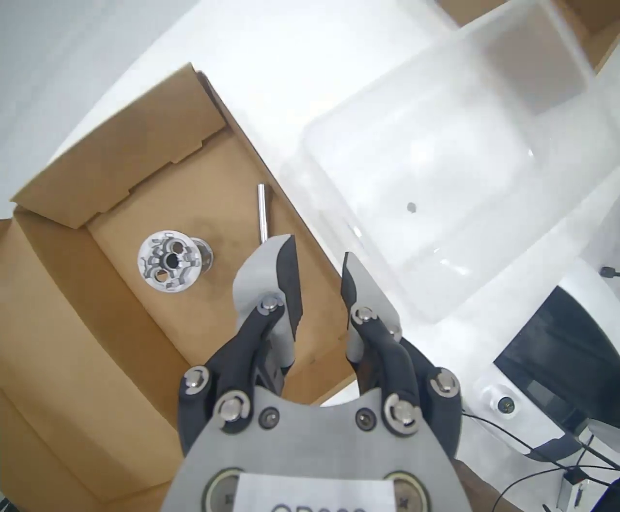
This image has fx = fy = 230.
1. Please report the distance between the lens and the point at 76,222. In cm, please.
22.7 cm
2. Looking at this photo, what's the depth of the thin steel rod at 261,212 in cm?
25.4 cm
3. Please compare the point at 456,327 and the ribbed metal hub at 169,261 and say which is nearer to the camera.
the ribbed metal hub at 169,261
4. The point at 230,154 is less than 40 cm from camera, true? Yes or no?
yes
5. Estimate how far the thin steel rod at 261,212 lies from the point at 76,222 in the physical scene. In cm, please.
19.3 cm
